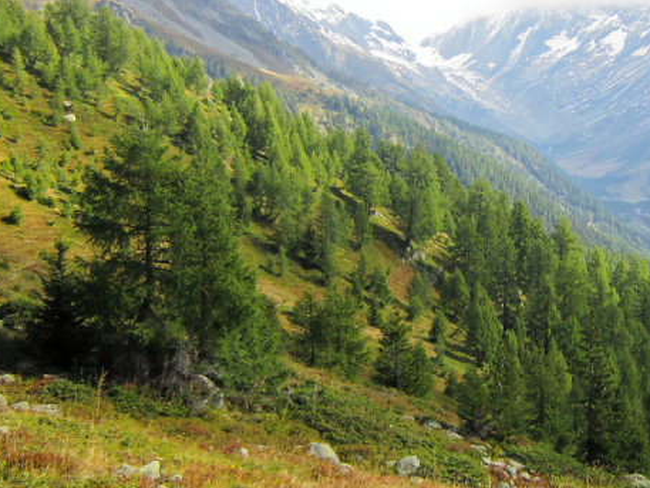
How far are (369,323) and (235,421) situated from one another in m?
53.3

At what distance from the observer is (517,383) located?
146 feet

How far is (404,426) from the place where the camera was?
101 ft

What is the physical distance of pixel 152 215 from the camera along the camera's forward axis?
27871mm

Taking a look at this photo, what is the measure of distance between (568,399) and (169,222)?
33.8 m

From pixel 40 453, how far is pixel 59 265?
1871 cm

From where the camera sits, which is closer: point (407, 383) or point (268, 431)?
point (268, 431)

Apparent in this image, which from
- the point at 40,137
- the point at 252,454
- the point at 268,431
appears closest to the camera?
the point at 252,454

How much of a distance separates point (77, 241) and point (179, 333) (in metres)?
40.2

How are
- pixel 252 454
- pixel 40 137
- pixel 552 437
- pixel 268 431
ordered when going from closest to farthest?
pixel 252 454 < pixel 268 431 < pixel 552 437 < pixel 40 137

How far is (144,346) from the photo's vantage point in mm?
27073

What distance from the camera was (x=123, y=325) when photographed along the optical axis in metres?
27.4

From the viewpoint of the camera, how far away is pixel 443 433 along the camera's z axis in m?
32.3

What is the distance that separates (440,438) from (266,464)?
42.5 ft

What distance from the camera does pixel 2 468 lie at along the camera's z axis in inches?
445

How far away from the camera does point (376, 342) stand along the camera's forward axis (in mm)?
68026

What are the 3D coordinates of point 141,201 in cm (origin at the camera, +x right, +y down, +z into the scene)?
(-660, -172, 2788)

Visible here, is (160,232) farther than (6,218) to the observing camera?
No

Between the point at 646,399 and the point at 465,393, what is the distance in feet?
91.4

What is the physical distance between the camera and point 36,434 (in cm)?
1612

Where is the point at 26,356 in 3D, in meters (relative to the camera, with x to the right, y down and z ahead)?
(-10.38, 3.99, 28.13)

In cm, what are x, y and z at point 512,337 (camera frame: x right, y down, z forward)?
(2035, 1014, 6952)

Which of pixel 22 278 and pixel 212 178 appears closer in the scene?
pixel 212 178
